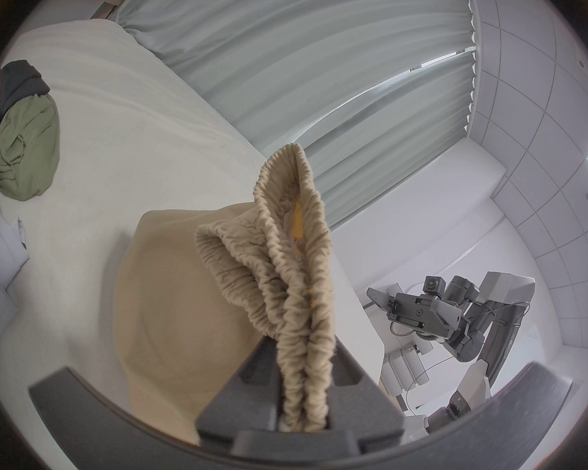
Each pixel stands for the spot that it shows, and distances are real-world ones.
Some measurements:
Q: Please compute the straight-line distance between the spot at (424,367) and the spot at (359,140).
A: 8.9 feet
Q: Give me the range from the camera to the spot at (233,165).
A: 1.8 feet
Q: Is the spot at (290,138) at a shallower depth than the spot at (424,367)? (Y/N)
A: Y
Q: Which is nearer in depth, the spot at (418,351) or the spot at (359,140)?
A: the spot at (359,140)
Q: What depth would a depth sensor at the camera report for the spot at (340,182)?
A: 5.5 feet
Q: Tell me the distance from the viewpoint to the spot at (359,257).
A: 6.7 feet
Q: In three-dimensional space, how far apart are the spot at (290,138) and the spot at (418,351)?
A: 8.9 feet
